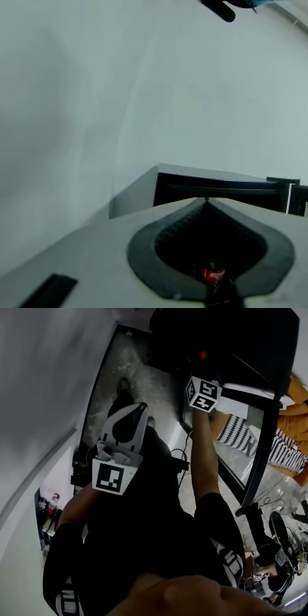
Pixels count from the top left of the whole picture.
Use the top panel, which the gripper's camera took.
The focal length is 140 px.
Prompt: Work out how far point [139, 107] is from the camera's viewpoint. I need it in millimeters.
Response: 603 millimeters

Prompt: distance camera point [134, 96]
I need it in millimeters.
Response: 601 millimeters

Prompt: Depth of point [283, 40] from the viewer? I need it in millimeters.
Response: 597 millimeters

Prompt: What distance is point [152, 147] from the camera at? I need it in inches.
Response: 23.9 inches

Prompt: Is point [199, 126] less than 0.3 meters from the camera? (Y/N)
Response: N

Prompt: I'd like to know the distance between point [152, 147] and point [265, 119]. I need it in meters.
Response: 0.675 meters

